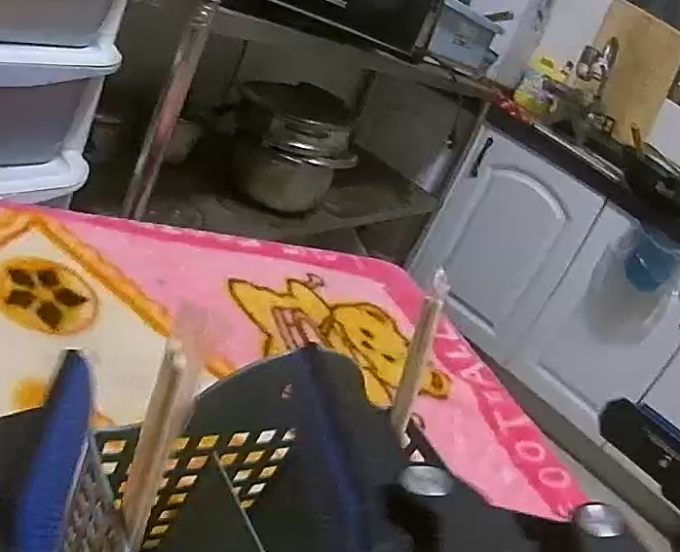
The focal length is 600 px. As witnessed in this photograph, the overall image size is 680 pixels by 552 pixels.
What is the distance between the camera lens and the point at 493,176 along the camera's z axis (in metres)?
1.68

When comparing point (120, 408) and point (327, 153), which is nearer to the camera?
point (120, 408)

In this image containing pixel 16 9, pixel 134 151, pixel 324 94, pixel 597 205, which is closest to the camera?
pixel 16 9

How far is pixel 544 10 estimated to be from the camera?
6.341 feet

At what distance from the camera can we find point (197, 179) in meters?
1.08

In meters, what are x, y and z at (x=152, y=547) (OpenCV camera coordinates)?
(-0.090, 0.145, 0.282)

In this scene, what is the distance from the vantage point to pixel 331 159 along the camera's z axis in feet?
3.56

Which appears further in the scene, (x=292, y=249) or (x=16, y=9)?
(x=292, y=249)

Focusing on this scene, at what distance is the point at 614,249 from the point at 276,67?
40.38 inches

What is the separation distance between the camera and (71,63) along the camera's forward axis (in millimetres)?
563

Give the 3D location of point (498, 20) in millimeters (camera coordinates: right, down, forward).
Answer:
(459, -661, 1488)

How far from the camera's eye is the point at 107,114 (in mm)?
931

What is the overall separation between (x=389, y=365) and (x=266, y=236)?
51.3 cm

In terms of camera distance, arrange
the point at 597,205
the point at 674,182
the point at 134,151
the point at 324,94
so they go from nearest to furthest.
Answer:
the point at 134,151 < the point at 324,94 < the point at 674,182 < the point at 597,205

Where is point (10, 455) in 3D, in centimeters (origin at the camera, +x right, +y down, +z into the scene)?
(-4.8, 2.8, 7.8)

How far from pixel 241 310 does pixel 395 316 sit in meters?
0.20

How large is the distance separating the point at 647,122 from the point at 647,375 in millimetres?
863

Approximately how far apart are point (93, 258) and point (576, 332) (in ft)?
4.84

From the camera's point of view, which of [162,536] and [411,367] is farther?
[411,367]

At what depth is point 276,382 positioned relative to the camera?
0.24 metres

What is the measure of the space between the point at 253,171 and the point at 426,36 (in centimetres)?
44.6

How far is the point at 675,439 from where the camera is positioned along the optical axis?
21.3cm

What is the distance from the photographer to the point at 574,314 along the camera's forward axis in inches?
64.50
